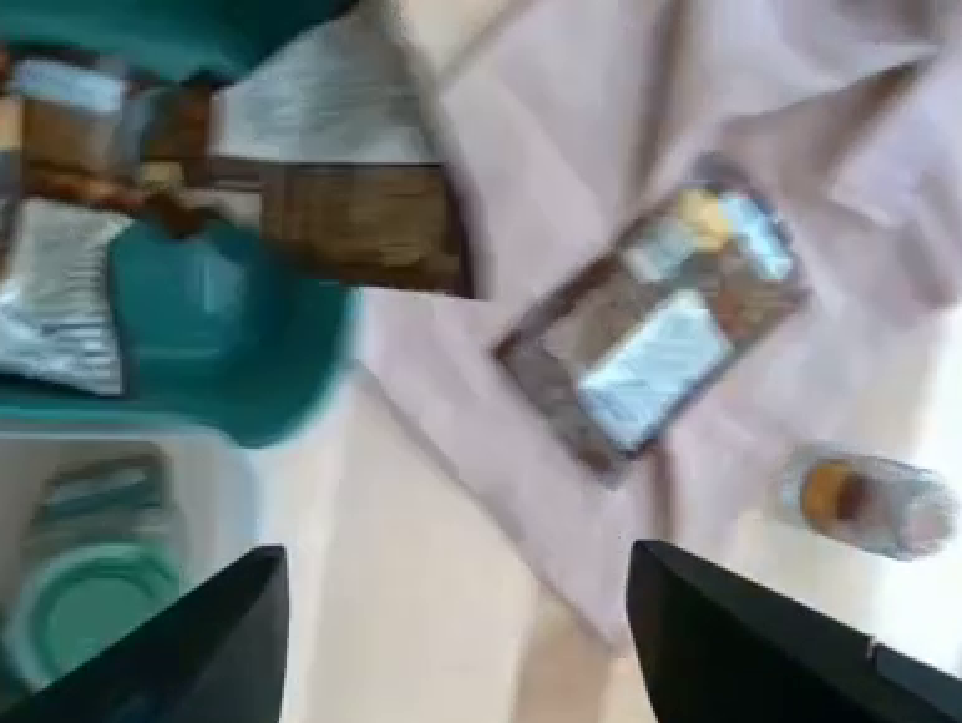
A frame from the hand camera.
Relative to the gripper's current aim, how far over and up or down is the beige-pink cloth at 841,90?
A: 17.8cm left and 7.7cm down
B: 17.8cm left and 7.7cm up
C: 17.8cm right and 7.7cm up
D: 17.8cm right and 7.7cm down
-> C
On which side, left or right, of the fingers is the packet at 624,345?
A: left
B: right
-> B
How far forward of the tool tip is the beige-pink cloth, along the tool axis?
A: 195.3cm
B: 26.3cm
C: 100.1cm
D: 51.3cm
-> B
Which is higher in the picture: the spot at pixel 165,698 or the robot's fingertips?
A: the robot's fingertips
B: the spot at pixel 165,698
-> A
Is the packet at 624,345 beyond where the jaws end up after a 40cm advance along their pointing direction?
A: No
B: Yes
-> A
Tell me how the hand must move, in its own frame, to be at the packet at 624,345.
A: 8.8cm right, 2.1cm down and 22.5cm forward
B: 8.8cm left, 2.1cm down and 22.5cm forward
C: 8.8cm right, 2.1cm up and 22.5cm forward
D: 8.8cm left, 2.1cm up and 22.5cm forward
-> A
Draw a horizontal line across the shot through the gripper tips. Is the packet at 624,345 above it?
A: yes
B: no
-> A
